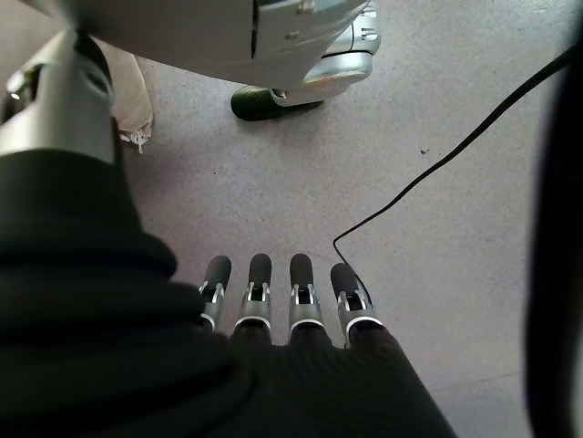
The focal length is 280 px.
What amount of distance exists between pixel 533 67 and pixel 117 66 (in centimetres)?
75.1

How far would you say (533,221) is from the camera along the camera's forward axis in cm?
66.0

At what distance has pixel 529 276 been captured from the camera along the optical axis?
0.693 m

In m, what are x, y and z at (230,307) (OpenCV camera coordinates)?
(-0.103, 0.257, 0.712)

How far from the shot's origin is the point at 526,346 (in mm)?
737

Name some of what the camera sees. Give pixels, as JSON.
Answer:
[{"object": "black cable", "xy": [437, 164]}]

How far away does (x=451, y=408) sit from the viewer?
78.0cm

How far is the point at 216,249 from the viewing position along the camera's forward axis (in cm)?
67.5

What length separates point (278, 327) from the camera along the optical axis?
28.70 inches

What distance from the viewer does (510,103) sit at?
23.24 inches

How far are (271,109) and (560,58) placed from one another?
0.571m

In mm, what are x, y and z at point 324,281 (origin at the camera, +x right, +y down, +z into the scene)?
(130, 190, 702)

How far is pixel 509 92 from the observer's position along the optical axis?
57.9cm

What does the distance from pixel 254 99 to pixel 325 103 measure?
14.9cm
